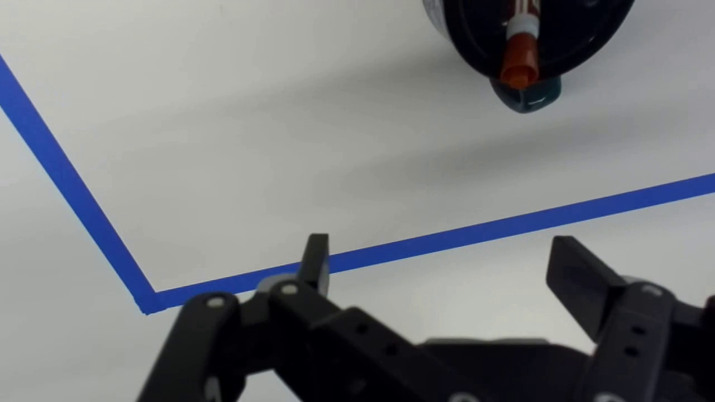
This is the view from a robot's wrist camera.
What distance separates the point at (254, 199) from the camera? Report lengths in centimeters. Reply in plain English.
The distance from the camera to the point at (254, 199) is 37.0 cm.
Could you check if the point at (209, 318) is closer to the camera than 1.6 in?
No.
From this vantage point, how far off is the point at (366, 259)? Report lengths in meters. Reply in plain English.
Relative to the camera, the point at (366, 259) sits at a depth of 0.409 m.
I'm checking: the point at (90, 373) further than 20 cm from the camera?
Yes.
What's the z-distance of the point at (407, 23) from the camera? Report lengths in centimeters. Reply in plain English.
Seen from the camera, the point at (407, 23) lies at a depth of 30.0 cm.
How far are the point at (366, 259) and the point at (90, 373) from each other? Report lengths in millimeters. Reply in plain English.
From the point at (366, 259) to the point at (90, 373) it is 357 mm.
